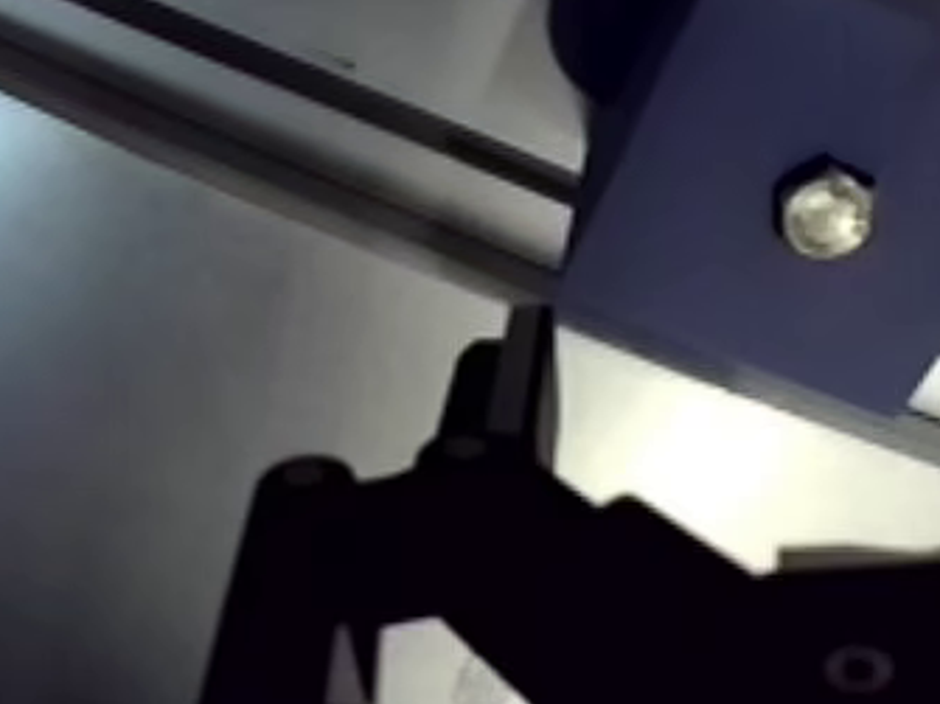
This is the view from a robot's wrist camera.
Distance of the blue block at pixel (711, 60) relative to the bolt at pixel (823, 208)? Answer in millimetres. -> My estimate is 34 mm.
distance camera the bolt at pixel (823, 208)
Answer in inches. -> Somewhere near 7.5 in.
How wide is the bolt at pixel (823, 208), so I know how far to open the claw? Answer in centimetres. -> Something like 1.6 cm.
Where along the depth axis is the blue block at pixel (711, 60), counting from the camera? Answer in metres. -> Its depth is about 0.180 m.
